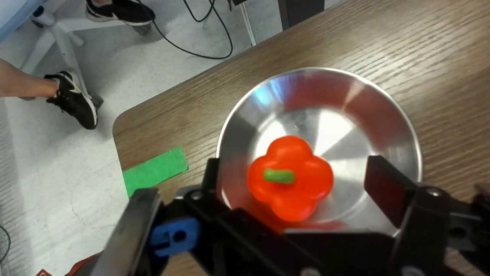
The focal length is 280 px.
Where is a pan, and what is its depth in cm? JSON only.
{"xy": [337, 142], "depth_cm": 21.5}
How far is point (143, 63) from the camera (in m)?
1.05
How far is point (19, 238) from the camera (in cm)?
102.3
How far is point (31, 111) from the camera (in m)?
1.15
